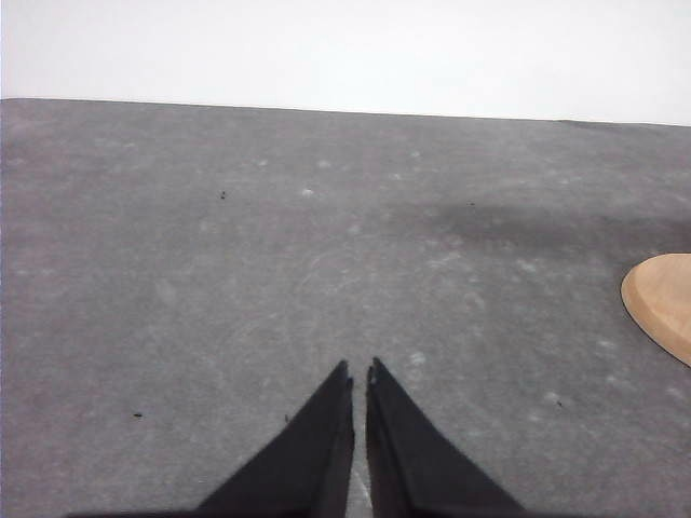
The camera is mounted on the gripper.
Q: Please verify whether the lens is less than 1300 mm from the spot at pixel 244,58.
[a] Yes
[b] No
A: a
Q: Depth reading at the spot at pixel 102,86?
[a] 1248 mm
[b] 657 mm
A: b
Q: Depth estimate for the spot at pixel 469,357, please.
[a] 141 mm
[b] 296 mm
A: b
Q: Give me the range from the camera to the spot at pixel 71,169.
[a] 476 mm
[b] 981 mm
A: a
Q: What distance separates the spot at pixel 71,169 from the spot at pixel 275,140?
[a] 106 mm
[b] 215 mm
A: b
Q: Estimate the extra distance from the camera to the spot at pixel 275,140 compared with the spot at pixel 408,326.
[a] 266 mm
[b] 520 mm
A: a
